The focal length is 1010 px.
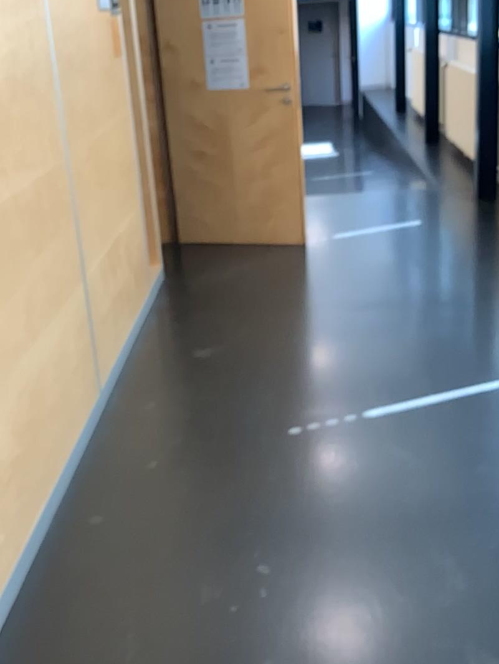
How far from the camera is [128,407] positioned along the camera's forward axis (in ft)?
14.0

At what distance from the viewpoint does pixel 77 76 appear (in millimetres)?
4351

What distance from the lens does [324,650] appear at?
256 cm

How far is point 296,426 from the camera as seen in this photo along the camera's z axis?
13.0 ft

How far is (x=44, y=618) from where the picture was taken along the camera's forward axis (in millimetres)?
2790

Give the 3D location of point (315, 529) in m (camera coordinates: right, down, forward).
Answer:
(0.21, 0.63, 3.17)

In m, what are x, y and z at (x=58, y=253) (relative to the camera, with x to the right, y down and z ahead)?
(-0.72, -0.29, 3.82)

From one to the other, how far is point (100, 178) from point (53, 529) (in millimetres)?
2043

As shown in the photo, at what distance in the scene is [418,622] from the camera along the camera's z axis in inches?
104

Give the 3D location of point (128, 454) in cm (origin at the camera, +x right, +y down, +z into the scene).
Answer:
(-46, 47, 382)

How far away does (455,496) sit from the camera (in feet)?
10.9

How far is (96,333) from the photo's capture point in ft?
14.7

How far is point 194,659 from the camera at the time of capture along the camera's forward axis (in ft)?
8.38
